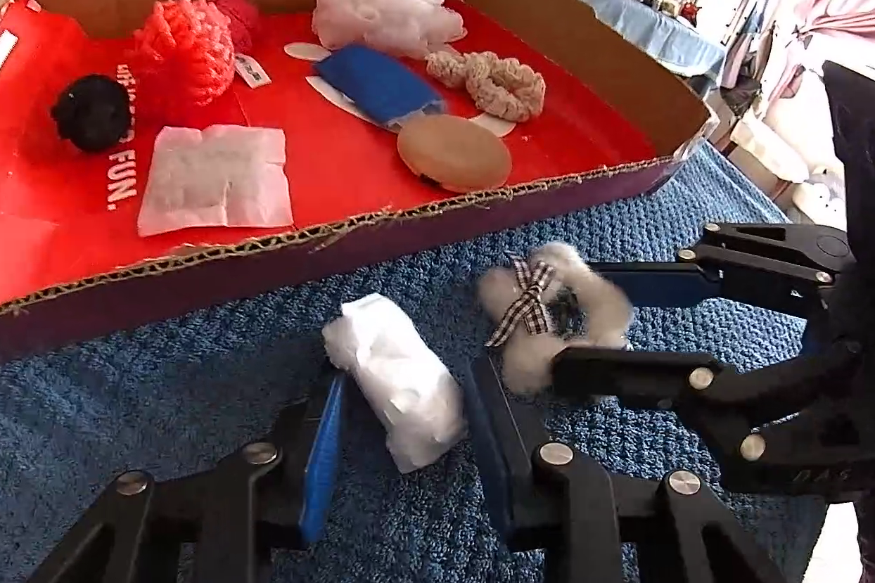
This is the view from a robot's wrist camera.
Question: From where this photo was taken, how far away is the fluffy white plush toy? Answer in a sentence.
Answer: The camera is 13.5 cm from the fluffy white plush toy.

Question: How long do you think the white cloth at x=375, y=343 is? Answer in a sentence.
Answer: I make the white cloth at x=375, y=343 about 4.7 cm.

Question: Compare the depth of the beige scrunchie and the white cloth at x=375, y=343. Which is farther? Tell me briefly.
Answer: The beige scrunchie.

